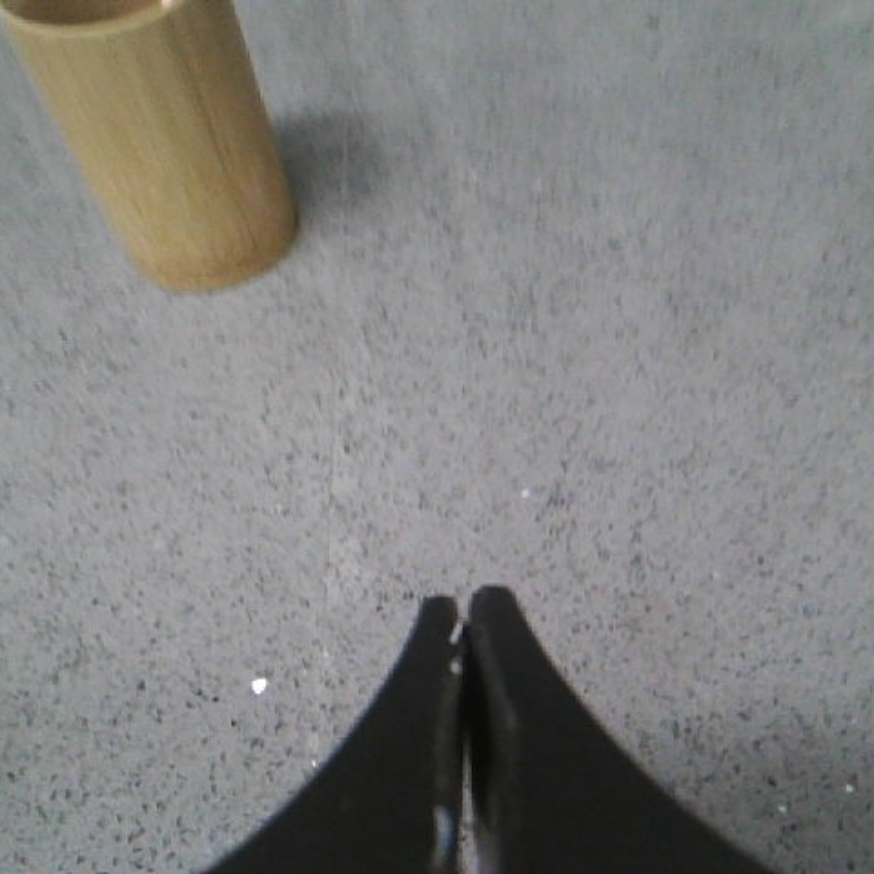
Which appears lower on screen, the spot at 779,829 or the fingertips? The spot at 779,829 is lower in the frame.
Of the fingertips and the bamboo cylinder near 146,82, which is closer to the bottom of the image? The fingertips are nearer the bottom of the image than the bamboo cylinder near 146,82.
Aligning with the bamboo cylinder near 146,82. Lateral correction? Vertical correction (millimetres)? 112 millimeters left and 69 millimeters up, roughly.
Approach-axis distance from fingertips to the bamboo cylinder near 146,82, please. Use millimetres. Looks like 228 millimeters.
